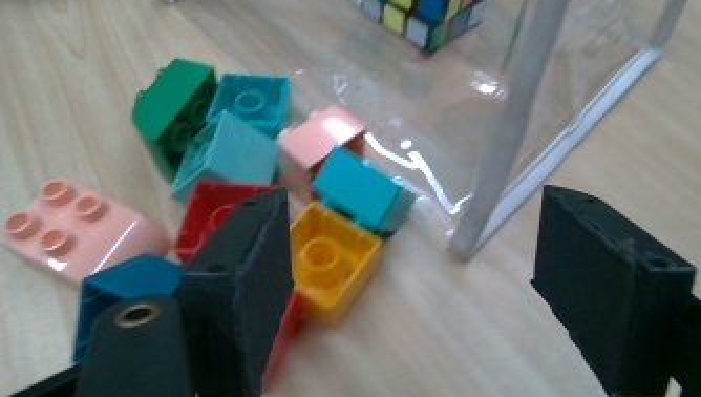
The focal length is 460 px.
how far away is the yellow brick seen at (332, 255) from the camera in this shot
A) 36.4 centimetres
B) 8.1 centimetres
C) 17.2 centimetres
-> C
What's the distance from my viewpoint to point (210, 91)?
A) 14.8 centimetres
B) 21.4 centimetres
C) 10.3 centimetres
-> B
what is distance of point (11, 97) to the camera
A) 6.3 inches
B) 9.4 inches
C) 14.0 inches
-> B
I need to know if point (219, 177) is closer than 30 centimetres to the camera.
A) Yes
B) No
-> A
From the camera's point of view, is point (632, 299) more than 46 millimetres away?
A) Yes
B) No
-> A
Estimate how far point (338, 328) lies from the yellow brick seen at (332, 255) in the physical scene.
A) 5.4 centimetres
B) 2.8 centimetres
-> B
